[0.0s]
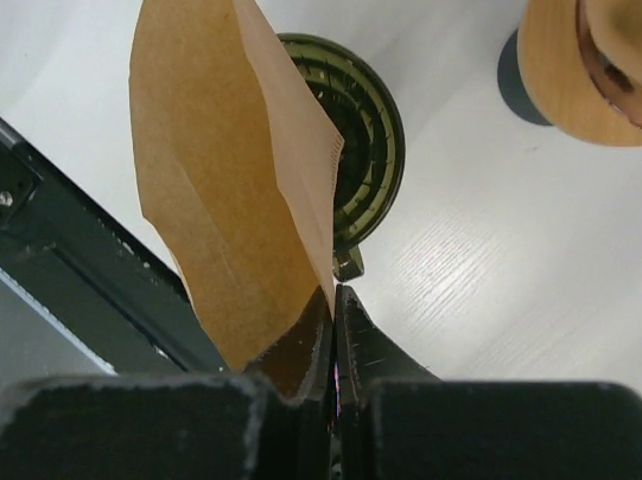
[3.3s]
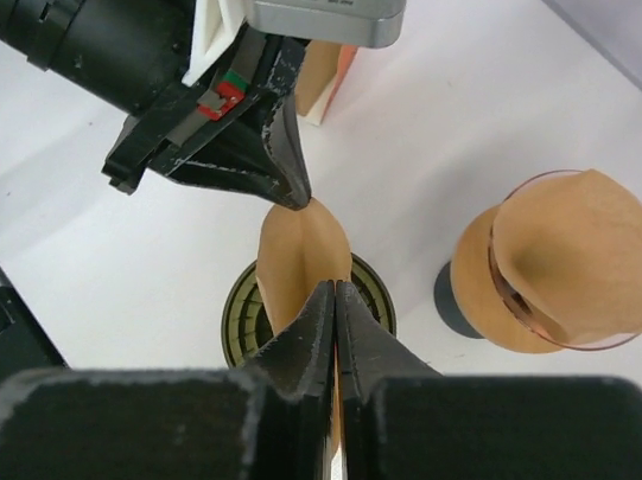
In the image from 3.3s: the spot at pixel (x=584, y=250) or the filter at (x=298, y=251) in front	filter at (x=298, y=251)
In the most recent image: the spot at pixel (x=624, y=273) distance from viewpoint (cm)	29.4
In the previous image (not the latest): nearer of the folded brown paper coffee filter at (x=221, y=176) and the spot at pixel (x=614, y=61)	folded brown paper coffee filter at (x=221, y=176)
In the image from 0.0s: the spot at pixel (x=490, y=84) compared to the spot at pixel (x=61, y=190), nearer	spot at pixel (x=490, y=84)
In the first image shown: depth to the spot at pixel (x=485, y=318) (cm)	42.4
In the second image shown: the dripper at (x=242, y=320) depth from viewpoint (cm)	28.3
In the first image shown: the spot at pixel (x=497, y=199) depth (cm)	40.0
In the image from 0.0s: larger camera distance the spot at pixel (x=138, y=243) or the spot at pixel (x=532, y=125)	spot at pixel (x=138, y=243)
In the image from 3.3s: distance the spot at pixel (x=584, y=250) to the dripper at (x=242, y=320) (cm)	23.9
